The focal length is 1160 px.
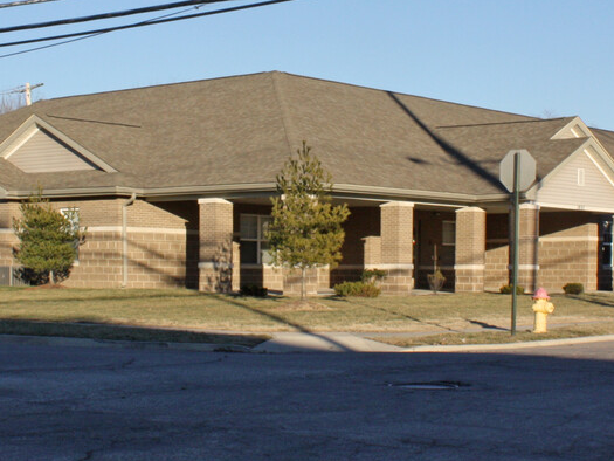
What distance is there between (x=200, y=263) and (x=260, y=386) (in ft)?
64.9

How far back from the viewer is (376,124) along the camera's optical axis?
39261 mm

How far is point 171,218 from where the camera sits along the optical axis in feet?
115

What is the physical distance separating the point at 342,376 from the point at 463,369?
1947 millimetres

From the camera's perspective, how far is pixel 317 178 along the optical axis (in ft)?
89.3

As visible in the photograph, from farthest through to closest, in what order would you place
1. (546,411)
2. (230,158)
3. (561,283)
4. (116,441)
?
(561,283)
(230,158)
(546,411)
(116,441)

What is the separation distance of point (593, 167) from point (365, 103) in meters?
8.58

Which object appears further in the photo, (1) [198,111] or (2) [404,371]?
(1) [198,111]

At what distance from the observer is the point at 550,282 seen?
4008 cm

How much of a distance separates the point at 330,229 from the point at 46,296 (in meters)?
7.48

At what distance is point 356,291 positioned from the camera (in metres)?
30.6

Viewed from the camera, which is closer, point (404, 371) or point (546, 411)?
point (546, 411)

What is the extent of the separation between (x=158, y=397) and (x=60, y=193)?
2265 centimetres

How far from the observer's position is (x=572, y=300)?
32654 millimetres

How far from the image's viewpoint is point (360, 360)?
56.4ft

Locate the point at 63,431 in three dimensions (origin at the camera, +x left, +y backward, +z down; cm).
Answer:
(213, -1038, 176)

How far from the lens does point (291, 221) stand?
26.8 meters

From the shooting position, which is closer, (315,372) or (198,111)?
(315,372)

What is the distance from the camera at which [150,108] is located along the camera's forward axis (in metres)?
41.7

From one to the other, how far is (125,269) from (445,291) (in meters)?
10.2

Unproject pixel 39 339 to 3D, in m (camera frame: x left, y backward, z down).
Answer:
(4.69, -20.61, 1.91)

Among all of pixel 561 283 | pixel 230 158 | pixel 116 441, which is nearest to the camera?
pixel 116 441

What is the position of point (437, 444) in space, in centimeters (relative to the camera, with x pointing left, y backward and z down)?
(-109, -977, 177)
